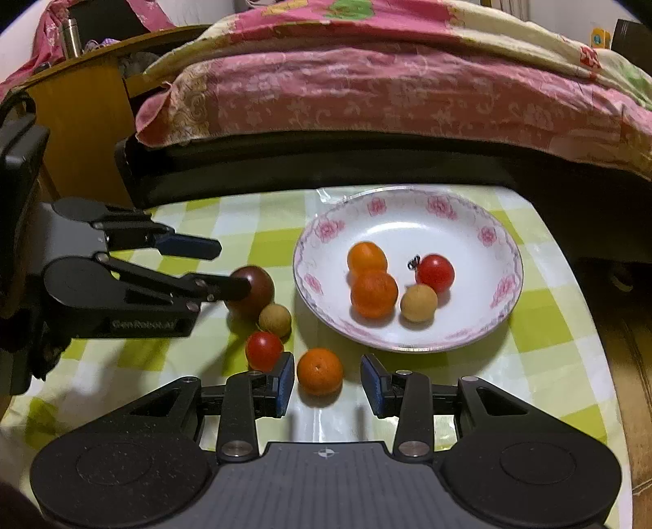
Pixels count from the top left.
Input: Would rotating the camera to the right push the white floral plate located at (469, 208) further from the centre of view?
Options: no | yes
Output: no
Input: If you pan a magnifier downward starting at the photo's top edge, which of the dark plum or the orange located at (320, 371) does it pass over first?
Options: the dark plum | the orange
Output: the dark plum
Input: Hauling the tan longan over to the orange located at (320, 371), which side of the tan longan is the leading side, left or right?
Options: left | right
Output: left
Input: If you edit the photo so the small red tomato located at (264, 350) and the tan longan trade places, would the small red tomato located at (264, 350) then be on the left or right of the tan longan?
Options: right | left
Output: right
